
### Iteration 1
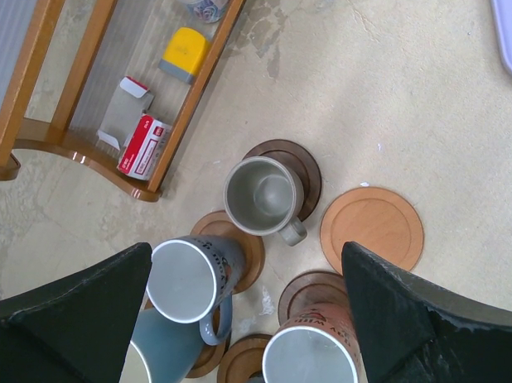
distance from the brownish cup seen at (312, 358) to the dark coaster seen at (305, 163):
6.7 in.

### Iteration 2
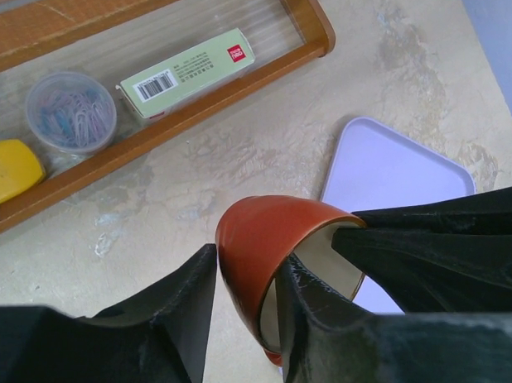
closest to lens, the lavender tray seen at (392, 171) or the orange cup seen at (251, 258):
The orange cup.
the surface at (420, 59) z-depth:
16.8 in.

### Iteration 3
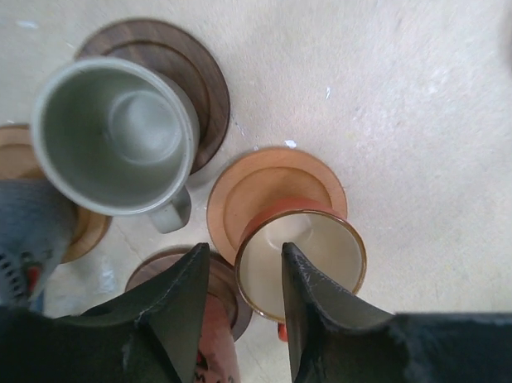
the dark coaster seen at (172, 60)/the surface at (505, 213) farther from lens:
The surface at (505, 213).
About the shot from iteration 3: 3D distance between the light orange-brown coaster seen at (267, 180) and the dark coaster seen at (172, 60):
3.4 in.
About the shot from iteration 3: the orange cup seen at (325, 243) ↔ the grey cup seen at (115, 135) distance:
5.5 in.

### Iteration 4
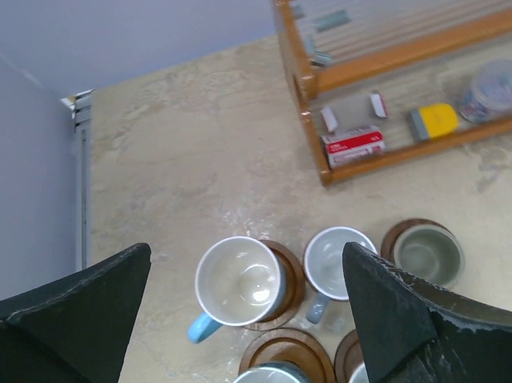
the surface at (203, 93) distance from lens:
20.7 in.
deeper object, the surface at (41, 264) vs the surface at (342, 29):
The surface at (41, 264).
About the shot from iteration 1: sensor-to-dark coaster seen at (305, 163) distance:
12.3 in.
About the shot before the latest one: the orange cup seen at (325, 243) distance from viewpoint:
7.9 in.
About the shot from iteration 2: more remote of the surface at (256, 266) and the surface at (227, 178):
The surface at (227, 178).
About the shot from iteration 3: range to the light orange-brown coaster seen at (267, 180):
7.8 in.
